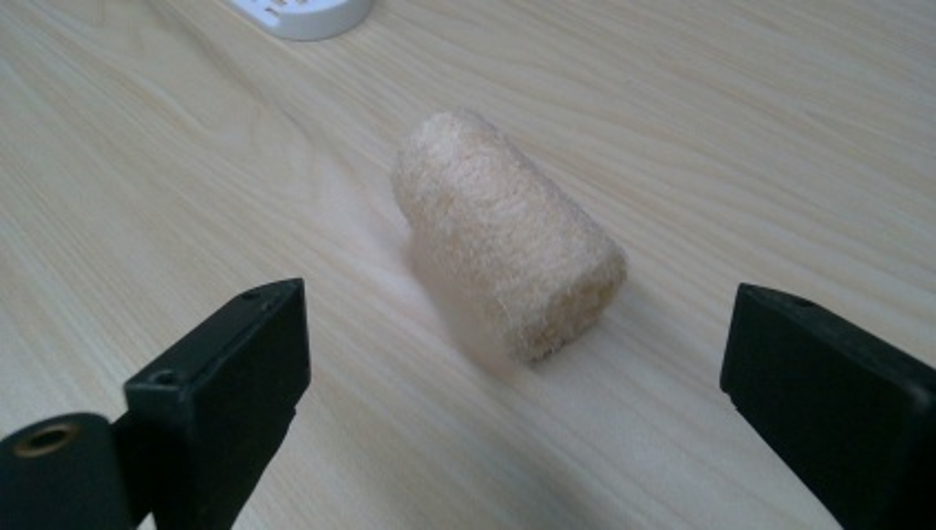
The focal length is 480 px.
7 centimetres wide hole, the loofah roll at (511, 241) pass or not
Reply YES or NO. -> YES.
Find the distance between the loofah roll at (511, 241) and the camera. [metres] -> 0.142
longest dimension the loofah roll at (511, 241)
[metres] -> 0.090
